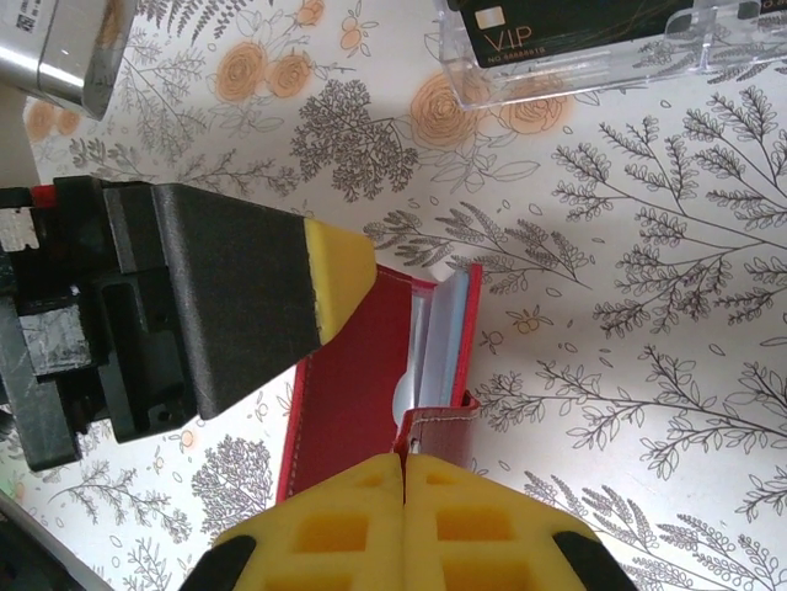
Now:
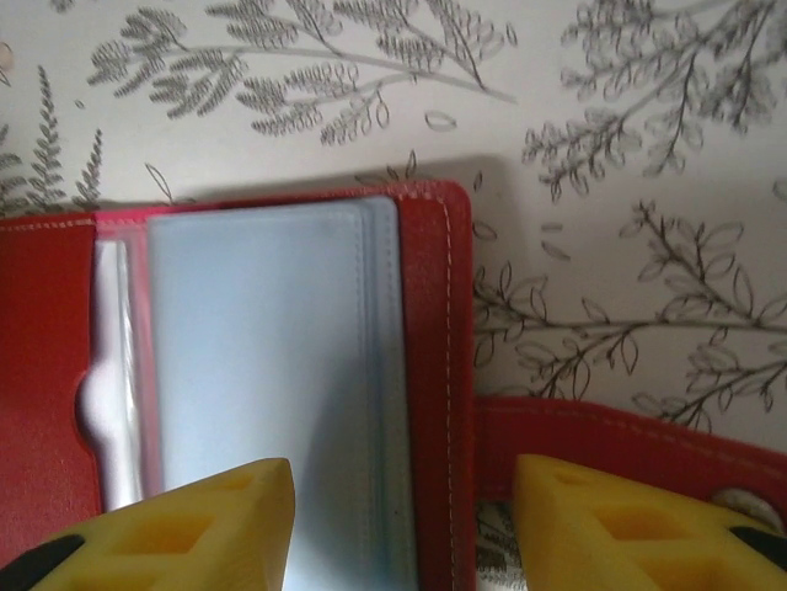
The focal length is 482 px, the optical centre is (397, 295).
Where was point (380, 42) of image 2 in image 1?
[527, 250]
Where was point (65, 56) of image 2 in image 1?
[347, 224]
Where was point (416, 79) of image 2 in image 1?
[543, 270]
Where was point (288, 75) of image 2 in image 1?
[476, 257]
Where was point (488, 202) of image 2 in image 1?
[574, 334]
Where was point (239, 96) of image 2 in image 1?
[446, 262]
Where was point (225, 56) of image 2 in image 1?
[442, 241]
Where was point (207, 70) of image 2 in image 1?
[430, 246]
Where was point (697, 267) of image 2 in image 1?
[674, 378]
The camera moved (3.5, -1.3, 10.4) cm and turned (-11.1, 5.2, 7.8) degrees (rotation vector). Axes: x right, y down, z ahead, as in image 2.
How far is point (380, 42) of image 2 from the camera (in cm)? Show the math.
Same point in image 1: (527, 250)
Lens distortion: small
Corrected for the turn = (527, 250) rotated by (11.1, -5.2, -7.8) degrees = (472, 140)
Shift in y = 140 − 42 = 98 px
Pixels from centre = 140 − 295 = -155 px
Depth = (focal length × move down − pixels from centre × move ahead) ÷ shift = (482 × (-1.3) − (-155) × 10.4) ÷ 98 = (-626.6 − (-1612)) ÷ 98 = 985.4 ÷ 98 = 10.1 cm
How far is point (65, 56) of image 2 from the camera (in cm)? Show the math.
Same point in image 1: (347, 224)
Lens distortion: small
Corrected for the turn = (347, 224) rotated by (11.1, -5.2, -7.8) degrees = (282, 134)
Shift in x = 282 − 65 = 217 px
Pixels from centre = 282 − 397 = -115 px
Depth = (focal length × move right − pixels from centre × move ahead) ÷ shift = (482 × 3.5 − (-115) × 10.4) ÷ 217 = (1687 − (-1196)) ÷ 217 = 2883 ÷ 217 = 13.3 cm
